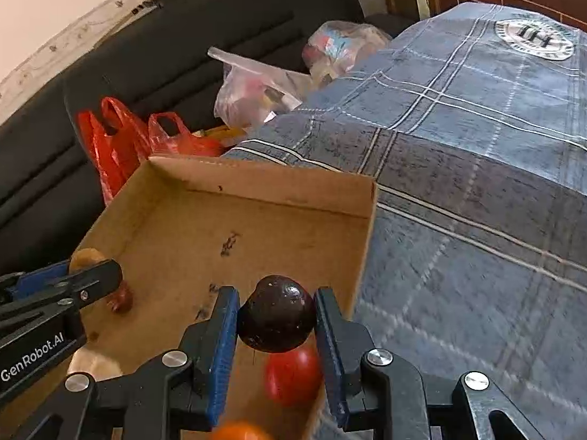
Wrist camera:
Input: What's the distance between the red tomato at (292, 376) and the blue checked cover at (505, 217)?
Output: 0.172 metres.
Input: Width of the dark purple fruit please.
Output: 0.025 metres.
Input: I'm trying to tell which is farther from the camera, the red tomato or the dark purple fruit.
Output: The red tomato.
